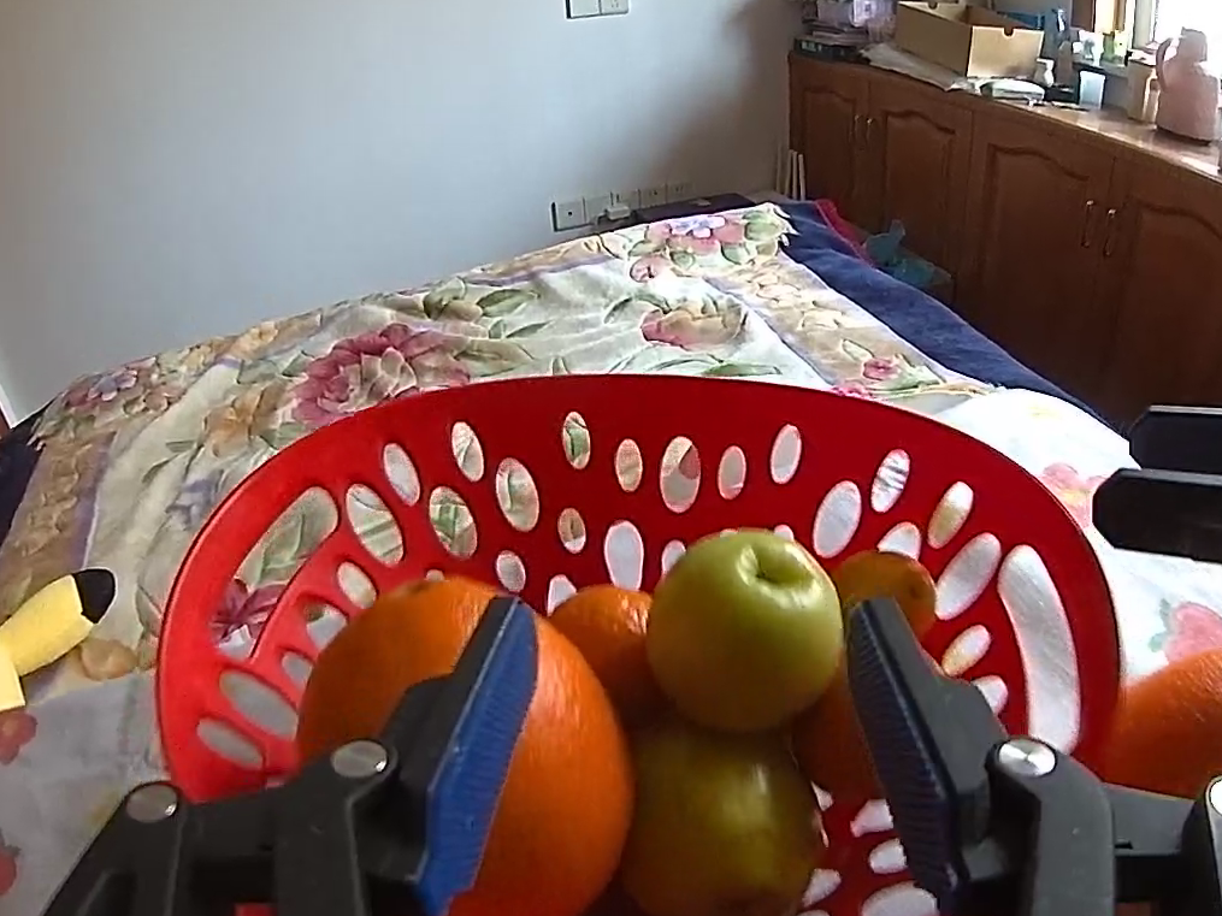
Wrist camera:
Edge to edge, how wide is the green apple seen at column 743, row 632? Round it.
About 5cm.
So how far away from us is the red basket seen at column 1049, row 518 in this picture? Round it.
About 18cm.
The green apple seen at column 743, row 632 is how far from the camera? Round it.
About 16cm.
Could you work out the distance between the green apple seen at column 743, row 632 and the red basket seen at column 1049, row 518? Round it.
About 9cm.
